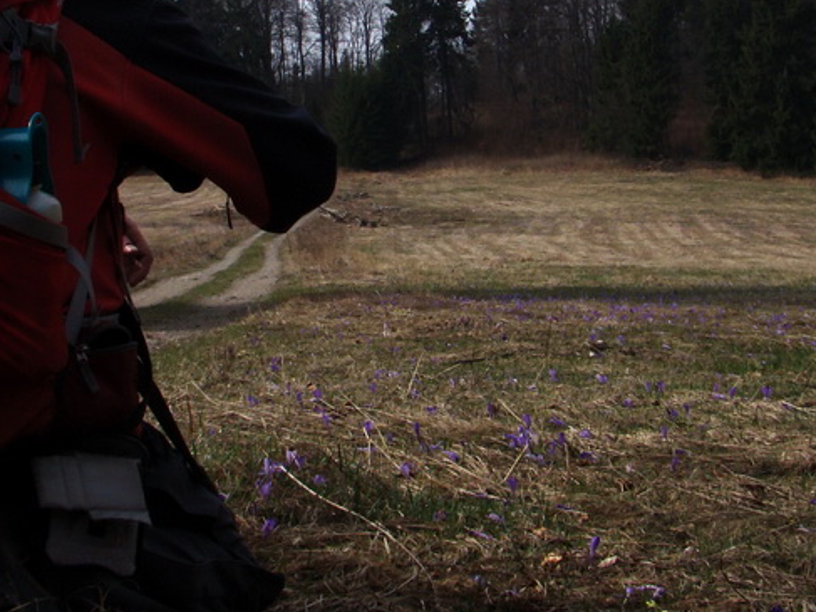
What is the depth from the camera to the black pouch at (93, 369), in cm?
210.9
